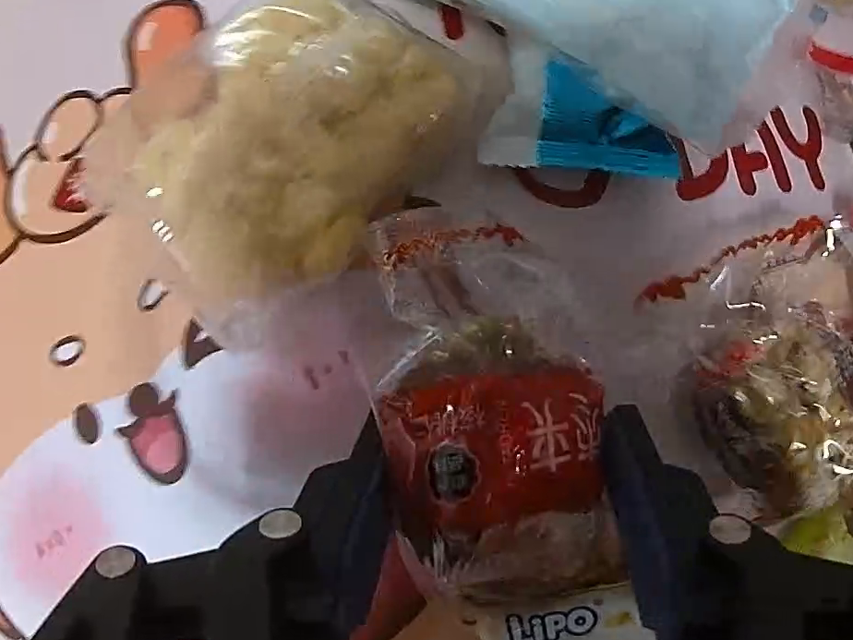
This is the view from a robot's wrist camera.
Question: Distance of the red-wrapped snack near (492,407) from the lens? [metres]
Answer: It's 0.098m away.

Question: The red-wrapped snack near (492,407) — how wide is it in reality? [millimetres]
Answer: Around 44mm, I'd say.

